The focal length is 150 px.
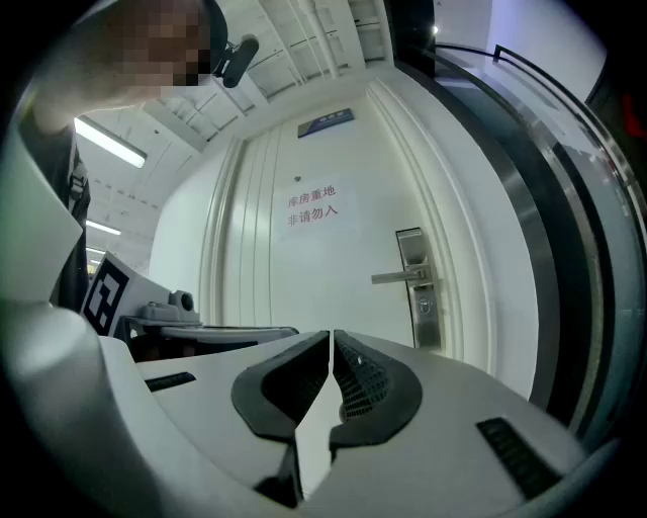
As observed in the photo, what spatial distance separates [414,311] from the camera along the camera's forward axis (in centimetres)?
33.2

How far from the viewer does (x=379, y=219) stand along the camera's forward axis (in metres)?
0.422

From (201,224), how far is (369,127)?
3.100 ft

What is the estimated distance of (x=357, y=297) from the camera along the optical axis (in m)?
0.395

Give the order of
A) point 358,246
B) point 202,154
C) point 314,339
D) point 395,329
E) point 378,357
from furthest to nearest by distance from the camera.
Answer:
point 202,154
point 358,246
point 395,329
point 314,339
point 378,357

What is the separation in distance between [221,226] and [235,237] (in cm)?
10.5

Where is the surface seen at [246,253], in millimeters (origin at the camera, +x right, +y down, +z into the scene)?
(-322, -17, 567)

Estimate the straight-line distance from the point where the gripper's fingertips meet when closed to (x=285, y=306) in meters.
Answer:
0.386

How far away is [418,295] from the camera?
33.6 centimetres

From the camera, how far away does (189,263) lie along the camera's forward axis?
645mm

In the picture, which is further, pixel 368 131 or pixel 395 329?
pixel 368 131

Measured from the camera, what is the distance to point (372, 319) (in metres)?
0.369

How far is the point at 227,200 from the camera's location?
2.225 ft

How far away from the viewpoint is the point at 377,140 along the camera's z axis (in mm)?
492

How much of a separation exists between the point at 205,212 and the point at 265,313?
666mm

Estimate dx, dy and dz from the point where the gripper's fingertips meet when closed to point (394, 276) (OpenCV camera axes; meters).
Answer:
(0.153, -0.012, 0.206)

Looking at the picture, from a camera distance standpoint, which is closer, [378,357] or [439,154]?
[378,357]

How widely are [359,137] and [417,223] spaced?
43.9 centimetres

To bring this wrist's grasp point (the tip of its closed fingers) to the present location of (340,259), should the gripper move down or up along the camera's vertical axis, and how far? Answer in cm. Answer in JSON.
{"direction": "up", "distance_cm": 4.8}

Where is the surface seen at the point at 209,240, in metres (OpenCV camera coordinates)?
(-0.550, -0.082, 0.613)

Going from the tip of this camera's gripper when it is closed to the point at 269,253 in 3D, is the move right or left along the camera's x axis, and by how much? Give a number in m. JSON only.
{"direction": "left", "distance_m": 0.198}

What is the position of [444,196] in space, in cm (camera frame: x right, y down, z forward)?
(30.8, -16.0, 32.8)

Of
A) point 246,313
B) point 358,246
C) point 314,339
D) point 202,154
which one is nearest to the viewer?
point 314,339

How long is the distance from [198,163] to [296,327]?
1.701 metres

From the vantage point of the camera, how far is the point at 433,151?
1.162 feet

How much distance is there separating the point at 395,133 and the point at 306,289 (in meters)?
0.632

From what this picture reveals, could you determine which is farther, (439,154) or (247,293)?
(247,293)
